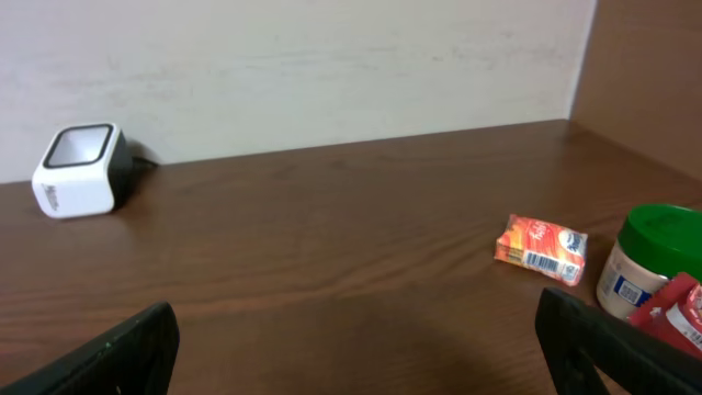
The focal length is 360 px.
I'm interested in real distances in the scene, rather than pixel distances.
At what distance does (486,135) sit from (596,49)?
224 millimetres

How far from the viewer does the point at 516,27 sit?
0.58 m

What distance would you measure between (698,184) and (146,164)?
0.79 metres

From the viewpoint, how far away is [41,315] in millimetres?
319

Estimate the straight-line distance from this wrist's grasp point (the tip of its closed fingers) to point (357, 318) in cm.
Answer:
22.0

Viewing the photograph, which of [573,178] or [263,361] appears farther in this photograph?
[573,178]

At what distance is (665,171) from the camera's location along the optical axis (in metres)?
0.50

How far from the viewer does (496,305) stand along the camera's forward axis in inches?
12.15

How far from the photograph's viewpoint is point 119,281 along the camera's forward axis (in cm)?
35.3

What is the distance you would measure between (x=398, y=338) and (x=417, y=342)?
0.01m

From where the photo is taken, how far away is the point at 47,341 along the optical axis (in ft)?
0.97

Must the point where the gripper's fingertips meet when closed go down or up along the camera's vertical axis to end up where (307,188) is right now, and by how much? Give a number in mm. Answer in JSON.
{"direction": "up", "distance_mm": 46}

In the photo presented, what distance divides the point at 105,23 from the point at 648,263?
0.64m

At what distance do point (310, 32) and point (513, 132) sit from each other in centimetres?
39.3

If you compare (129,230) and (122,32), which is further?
(122,32)

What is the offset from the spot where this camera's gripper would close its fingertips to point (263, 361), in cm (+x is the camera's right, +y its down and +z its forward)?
(-6.4, 9.2, 17.8)

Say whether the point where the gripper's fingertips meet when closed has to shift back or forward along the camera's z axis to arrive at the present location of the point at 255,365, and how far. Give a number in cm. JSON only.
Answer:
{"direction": "forward", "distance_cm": 17.4}

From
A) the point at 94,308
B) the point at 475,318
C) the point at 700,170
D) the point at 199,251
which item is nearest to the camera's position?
the point at 475,318

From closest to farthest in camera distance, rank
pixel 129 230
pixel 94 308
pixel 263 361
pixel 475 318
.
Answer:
pixel 263 361, pixel 475 318, pixel 94 308, pixel 129 230

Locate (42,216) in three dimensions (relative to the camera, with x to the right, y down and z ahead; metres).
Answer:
(-0.401, 0.027, 0.462)

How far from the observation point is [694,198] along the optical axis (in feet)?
1.44

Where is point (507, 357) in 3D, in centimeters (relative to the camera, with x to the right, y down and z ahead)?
(12.0, 12.1, 26.6)

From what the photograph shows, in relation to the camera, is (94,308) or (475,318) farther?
(94,308)

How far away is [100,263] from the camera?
0.38 metres

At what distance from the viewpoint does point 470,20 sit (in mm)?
560

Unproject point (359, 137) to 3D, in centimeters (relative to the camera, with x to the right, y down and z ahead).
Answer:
(2.0, -10.2, 62.3)

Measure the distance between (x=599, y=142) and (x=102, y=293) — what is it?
28.47 inches
